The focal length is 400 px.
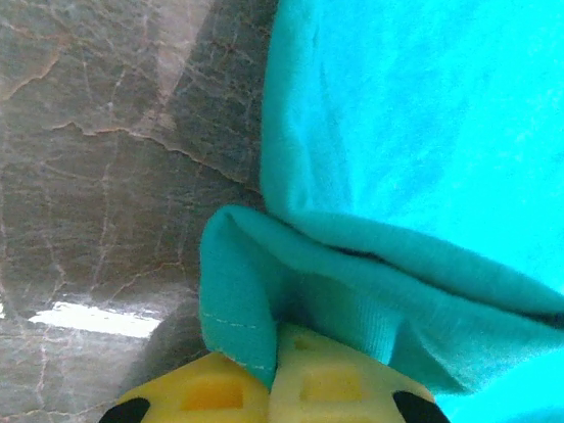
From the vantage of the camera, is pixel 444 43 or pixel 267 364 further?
pixel 444 43

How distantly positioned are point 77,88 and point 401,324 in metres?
0.085

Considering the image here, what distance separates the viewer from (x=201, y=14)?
0.086 meters

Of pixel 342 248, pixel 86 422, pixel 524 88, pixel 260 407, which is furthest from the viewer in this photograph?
pixel 524 88

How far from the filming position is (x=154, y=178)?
9.4 centimetres

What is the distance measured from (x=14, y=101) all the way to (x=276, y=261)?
0.062 m

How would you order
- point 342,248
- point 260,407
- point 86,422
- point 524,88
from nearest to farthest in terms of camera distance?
point 260,407 < point 342,248 < point 86,422 < point 524,88

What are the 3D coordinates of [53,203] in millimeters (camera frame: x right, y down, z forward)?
(-50, -2, 86)

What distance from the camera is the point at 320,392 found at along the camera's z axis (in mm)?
72

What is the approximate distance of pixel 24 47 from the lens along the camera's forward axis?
0.074 meters

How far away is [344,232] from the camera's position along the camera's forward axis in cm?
8.3

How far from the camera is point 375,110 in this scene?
0.361 feet

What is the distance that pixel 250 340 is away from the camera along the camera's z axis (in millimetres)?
77

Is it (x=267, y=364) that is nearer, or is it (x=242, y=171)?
(x=267, y=364)

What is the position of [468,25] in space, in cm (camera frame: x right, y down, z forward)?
(5.4, -5.4, 11.5)

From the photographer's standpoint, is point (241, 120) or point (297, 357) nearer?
point (297, 357)

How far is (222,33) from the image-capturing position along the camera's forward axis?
8.9cm

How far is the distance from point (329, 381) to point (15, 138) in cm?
7.7

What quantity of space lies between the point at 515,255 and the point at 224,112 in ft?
0.411

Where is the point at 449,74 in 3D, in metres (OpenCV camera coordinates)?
(0.049, -0.040, 0.117)

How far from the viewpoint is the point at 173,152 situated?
94 mm

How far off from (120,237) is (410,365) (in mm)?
75

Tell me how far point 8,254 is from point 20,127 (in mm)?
29
